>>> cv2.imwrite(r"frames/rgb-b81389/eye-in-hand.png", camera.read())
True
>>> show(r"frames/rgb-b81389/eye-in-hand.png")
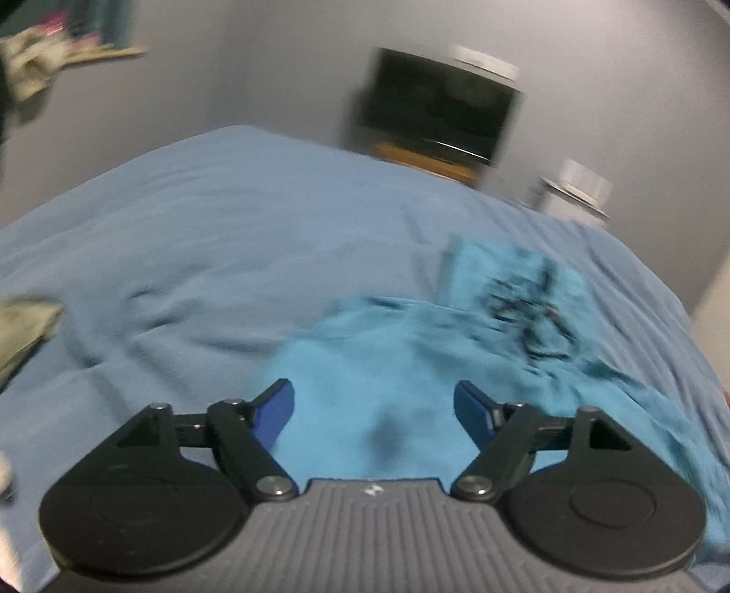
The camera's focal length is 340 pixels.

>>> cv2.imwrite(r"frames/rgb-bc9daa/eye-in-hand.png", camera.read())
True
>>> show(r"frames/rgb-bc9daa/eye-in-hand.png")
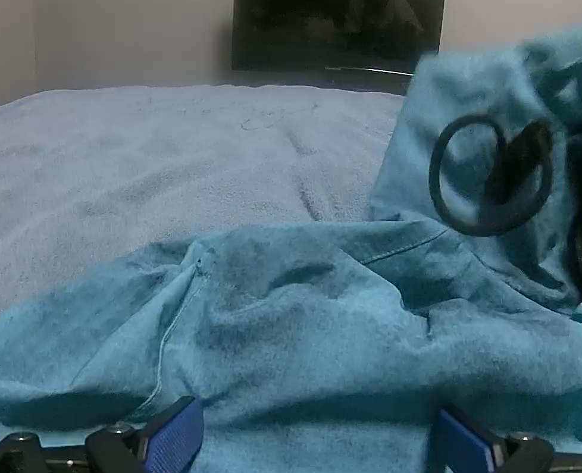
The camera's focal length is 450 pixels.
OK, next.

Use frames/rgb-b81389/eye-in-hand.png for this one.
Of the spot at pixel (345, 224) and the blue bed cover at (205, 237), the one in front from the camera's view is the blue bed cover at (205, 237).
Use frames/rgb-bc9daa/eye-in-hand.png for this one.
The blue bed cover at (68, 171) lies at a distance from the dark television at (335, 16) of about 58.8 inches.
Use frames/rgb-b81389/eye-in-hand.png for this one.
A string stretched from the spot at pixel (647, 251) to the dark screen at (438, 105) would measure 69.0 inches.
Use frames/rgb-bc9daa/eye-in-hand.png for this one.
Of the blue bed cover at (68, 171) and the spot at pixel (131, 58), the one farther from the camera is the spot at pixel (131, 58).
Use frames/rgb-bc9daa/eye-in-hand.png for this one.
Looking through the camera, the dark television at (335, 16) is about 62.3 inches away.
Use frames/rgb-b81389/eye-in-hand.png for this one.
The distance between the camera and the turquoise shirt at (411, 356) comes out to 14.8 inches.
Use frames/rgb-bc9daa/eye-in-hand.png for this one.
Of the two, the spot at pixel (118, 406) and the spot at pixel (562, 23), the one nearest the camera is the spot at pixel (118, 406).
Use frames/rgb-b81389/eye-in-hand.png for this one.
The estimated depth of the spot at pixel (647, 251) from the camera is 70.0 inches.
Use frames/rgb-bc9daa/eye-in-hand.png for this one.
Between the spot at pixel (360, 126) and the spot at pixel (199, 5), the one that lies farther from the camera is the spot at pixel (199, 5).
